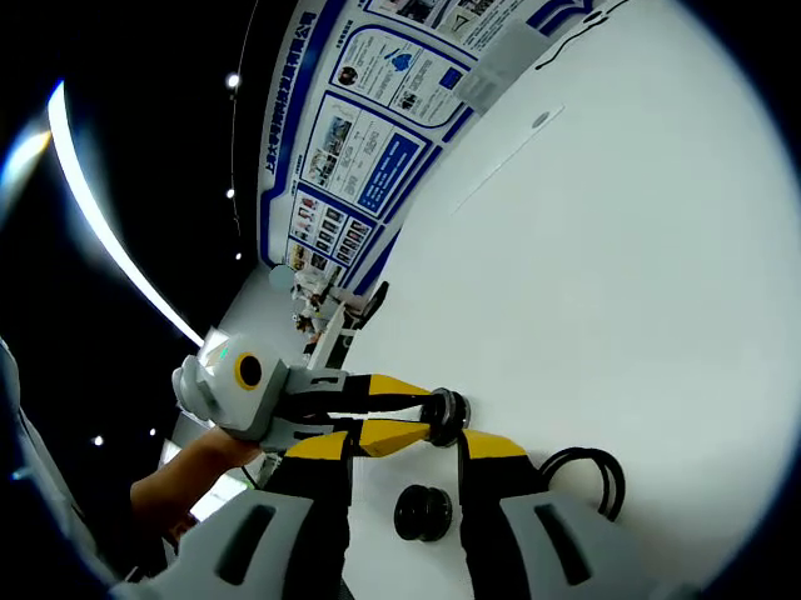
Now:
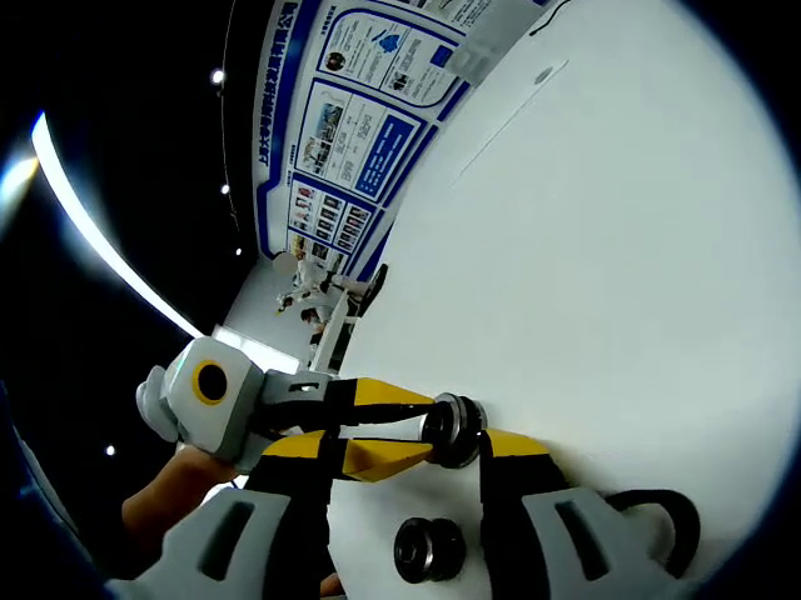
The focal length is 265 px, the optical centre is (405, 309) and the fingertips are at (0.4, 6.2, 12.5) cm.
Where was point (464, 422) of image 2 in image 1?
[453, 409]
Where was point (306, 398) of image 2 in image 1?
[326, 389]
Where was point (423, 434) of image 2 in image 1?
[422, 417]
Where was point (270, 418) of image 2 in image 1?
[293, 405]
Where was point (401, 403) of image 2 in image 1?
[405, 393]
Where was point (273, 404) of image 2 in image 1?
[296, 394]
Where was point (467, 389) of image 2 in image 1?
[459, 385]
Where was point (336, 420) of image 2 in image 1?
[352, 407]
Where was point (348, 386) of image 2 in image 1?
[363, 380]
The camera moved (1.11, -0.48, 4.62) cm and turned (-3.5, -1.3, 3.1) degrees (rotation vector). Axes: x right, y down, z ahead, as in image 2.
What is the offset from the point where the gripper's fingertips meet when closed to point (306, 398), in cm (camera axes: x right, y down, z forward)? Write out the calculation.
Same point in image 1: (326, 389)
Lens distortion: too large to triangulate
Estimated depth ≈ 15.4 cm
Right of the camera ≈ -6.3 cm
Down from the camera ≈ 5.6 cm
Offset = (right, down, depth) − fingertips = (-6.3, 5.6, 15.4) − (0.4, 6.2, 12.5) = (-6.7, -0.6, 2.9) cm
Would the fingertips close on that exact spot? no
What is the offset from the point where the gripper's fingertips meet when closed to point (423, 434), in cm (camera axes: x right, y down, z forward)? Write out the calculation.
Same point in image 1: (422, 417)
Lens distortion: small
Without the rotation = (422, 417) rotated by (3.5, 1.3, -3.1) degrees = (433, 398)
Parallax in y = 398 − 434 = -36 px
Pixels from centre = 398 − 309 = 89 px
Depth = (focal length × move down − pixels from centre × move ahead) / parallax = (265 × (-0.48) − 89 × 4.62) / (-36) = (-127.2 − 411.18) / (-36) = -538.38 / (-36) = 15.0 cm
Right of the camera ≈ 1.1 cm
Down from the camera ≈ 7.7 cm
Offset = (right, down, depth) − fingertips = (1.1, 7.7, 15.0) − (0.4, 6.2, 12.5) = (0.7, 1.5, 2.5) cm
Would the fingertips close on that exact spot? no
